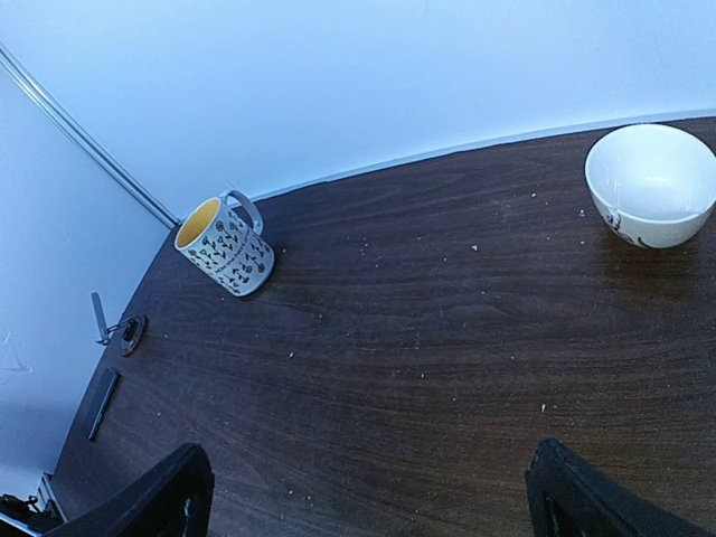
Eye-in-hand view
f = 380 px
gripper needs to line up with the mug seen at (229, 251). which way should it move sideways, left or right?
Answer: left
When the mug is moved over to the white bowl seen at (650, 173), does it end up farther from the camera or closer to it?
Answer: closer
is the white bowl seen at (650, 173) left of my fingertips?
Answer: no
